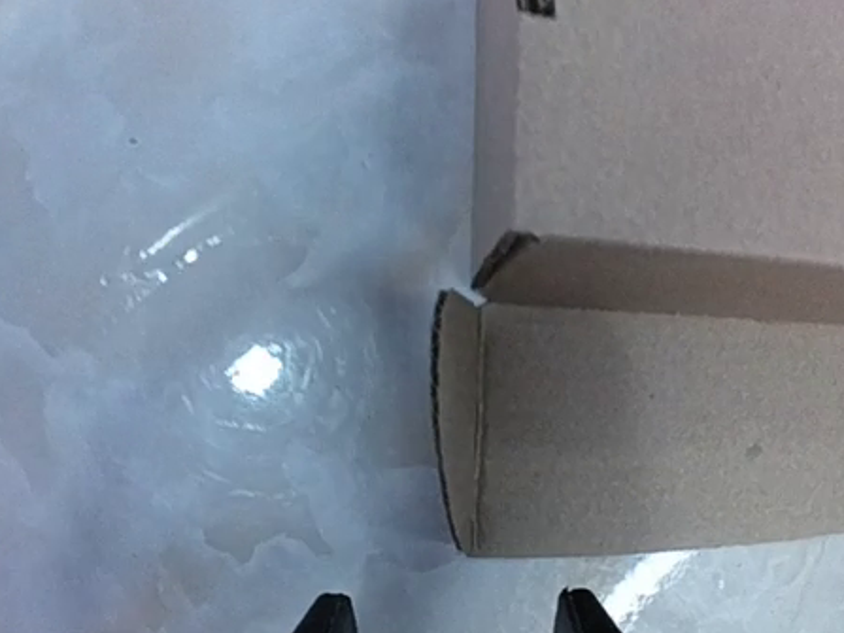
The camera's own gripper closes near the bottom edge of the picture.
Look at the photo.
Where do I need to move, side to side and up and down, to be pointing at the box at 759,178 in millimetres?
42 to the right and 63 up

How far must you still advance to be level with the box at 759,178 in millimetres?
20

